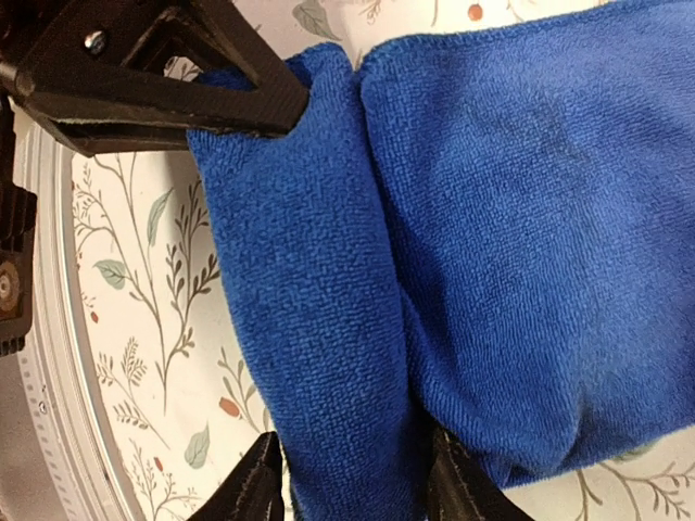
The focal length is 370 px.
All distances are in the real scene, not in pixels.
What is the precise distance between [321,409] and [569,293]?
6.4 cm

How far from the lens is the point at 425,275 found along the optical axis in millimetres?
94

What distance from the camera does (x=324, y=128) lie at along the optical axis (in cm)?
9.2

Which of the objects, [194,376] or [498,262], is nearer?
[498,262]

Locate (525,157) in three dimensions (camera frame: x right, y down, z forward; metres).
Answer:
(0.044, -0.025, 0.084)

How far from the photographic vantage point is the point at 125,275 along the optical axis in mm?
162

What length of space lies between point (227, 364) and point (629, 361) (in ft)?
0.446

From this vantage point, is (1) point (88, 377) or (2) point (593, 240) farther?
(1) point (88, 377)

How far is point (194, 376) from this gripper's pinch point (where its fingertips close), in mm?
84

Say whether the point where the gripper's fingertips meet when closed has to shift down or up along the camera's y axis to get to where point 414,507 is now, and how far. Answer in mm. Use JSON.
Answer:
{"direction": "down", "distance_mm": 18}

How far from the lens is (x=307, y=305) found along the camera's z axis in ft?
0.259

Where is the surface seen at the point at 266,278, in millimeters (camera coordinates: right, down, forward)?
(-19, 5, 83)

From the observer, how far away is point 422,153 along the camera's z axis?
0.304 ft

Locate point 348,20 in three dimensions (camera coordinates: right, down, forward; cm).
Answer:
(0.0, -9.2, 12.3)

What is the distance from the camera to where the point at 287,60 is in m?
0.107

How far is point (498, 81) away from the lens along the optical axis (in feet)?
0.287

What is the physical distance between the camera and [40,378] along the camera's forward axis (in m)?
0.200

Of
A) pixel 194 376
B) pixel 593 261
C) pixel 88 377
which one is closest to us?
pixel 593 261

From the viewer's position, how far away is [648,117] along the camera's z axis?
0.069 m

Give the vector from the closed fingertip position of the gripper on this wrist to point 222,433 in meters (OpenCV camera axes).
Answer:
(-0.055, 0.022, 0.045)

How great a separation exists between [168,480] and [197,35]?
0.655ft

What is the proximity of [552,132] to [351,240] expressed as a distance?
5.8 cm

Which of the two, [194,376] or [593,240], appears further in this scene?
[194,376]

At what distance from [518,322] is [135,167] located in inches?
7.07

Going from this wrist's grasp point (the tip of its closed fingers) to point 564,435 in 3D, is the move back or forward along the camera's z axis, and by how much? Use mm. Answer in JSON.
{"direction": "back", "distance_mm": 17}

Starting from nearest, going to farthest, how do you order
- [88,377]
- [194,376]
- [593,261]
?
[593,261] → [194,376] → [88,377]
